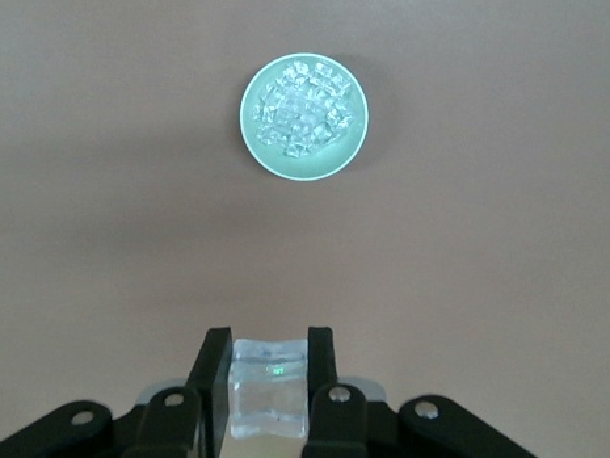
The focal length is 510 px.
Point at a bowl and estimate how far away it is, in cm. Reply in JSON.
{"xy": [329, 160], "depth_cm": 55.8}
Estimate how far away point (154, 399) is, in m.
0.116
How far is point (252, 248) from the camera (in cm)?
62.0
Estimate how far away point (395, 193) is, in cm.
59.9
